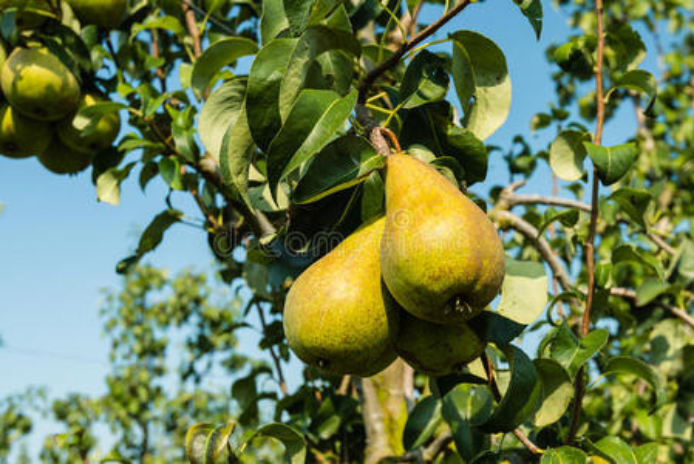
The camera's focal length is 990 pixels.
the green leaf @ x=266, y=90 z-depth:
56.2 cm
measured depth of the cluster of pear @ x=401, y=282:
51.8 cm
the ripe pear @ x=436, y=245 range from camera:
51.1 cm
point x=393, y=259 z-depth:
52.2 cm
depth reading for point x=314, y=249:
63.7 cm
